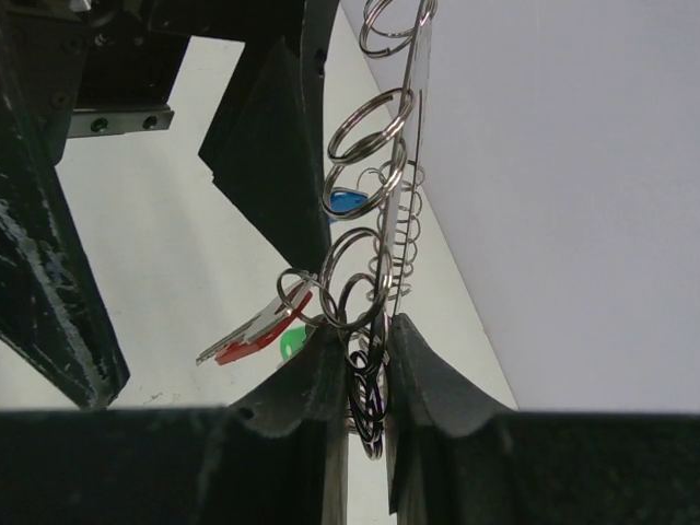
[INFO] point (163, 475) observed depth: 31mm
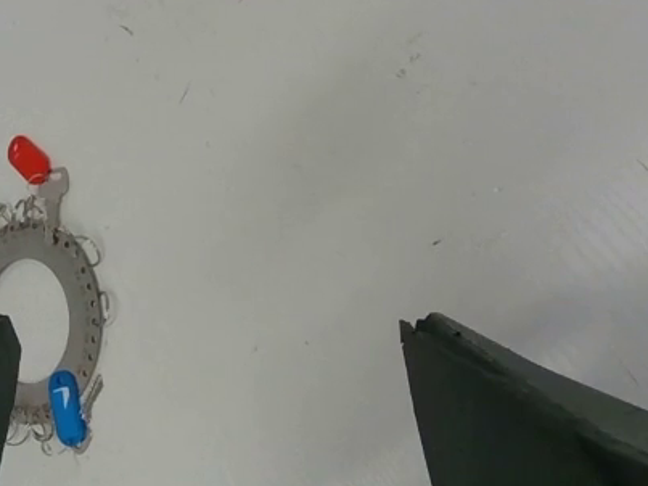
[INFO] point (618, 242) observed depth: 309mm
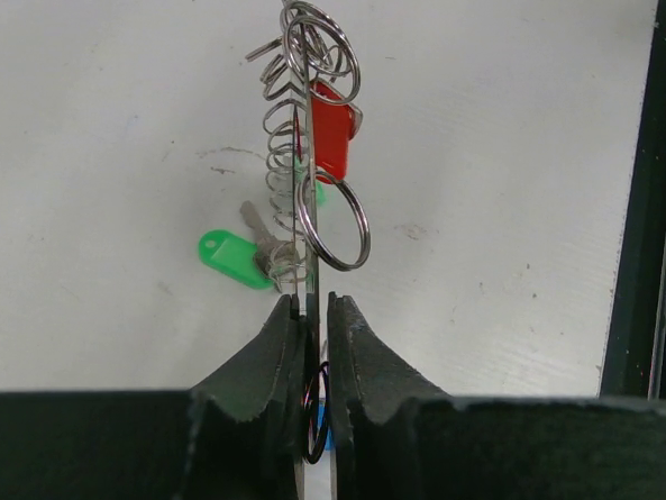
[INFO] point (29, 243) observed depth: 263mm
